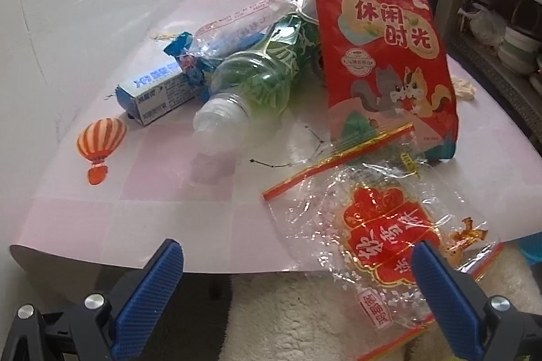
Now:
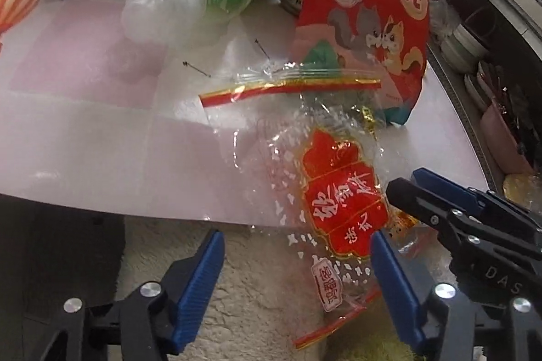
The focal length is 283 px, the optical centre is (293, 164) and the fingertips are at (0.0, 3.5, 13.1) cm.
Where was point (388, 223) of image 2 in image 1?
[441, 248]
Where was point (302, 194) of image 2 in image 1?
[346, 242]
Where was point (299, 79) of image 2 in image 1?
[334, 155]
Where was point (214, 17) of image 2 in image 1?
[265, 117]
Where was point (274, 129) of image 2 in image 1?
[321, 199]
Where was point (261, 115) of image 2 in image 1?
[310, 192]
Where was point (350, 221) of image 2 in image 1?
[400, 254]
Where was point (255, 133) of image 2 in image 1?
[305, 207]
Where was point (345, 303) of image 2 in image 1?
[396, 324]
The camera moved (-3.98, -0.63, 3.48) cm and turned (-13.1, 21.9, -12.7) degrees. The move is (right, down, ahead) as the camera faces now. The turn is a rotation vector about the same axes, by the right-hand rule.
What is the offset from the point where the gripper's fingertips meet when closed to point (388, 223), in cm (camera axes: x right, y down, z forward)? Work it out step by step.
Same point in image 1: (441, 248)
Lens distortion: too large to triangulate
Depth ≈ 15.1 cm
Right of the camera ≈ 5.4 cm
Down from the camera ≈ 3.3 cm
From the fingertips = (right, down, depth) - fingertips = (5.4, 3.3, 15.1) - (0.0, 3.5, 13.1) = (5.4, -0.2, 2.0) cm
Between the fingers? no
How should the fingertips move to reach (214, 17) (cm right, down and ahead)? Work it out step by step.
Same point in image 1: (265, 117)
Lens distortion: too large to triangulate
Depth ≈ 15.5 cm
Right of the camera ≈ -5.0 cm
Down from the camera ≈ -9.3 cm
From the fingertips = (right, down, depth) - fingertips = (-5.0, -9.3, 15.5) - (0.0, 3.5, 13.1) = (-5.0, -12.8, 2.4) cm
Between the fingers? no
